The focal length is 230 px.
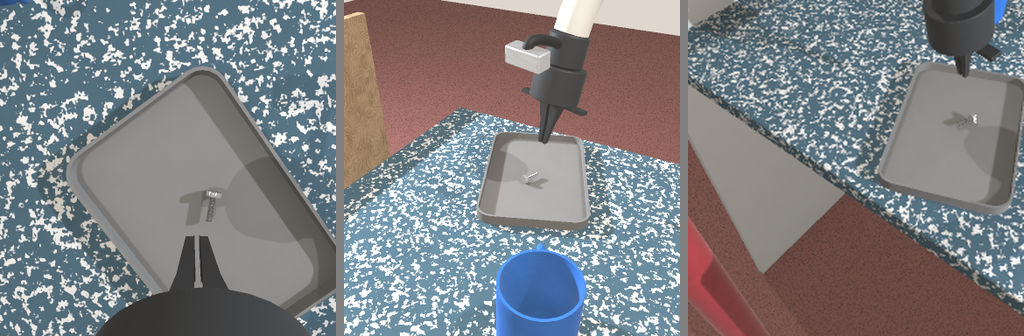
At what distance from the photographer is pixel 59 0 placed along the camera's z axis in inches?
8.53

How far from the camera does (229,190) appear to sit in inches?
8.53

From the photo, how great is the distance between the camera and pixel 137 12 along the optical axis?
212mm

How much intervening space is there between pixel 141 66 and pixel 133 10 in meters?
0.050

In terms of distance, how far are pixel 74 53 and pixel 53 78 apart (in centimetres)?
3.0

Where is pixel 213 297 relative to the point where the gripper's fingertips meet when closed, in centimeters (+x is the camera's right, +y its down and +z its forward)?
(-0.6, -1.1, -8.2)

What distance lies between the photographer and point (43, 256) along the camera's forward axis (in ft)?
0.781

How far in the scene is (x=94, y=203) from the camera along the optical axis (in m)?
0.227

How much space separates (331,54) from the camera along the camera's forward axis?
0.202m

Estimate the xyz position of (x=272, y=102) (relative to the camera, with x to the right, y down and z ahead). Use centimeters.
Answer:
(10.0, -6.2, 21.0)

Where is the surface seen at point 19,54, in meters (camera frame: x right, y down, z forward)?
(-0.134, -0.104, 0.223)

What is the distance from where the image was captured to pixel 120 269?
0.767ft

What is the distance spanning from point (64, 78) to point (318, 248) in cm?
29.4

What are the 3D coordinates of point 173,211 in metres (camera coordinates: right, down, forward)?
(0.006, 0.042, 0.222)

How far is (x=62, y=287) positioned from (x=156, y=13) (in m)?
0.279

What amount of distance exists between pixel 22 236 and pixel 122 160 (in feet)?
0.408

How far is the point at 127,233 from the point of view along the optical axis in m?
0.227

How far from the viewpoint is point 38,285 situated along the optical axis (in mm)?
241

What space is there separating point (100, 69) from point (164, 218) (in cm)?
15.2
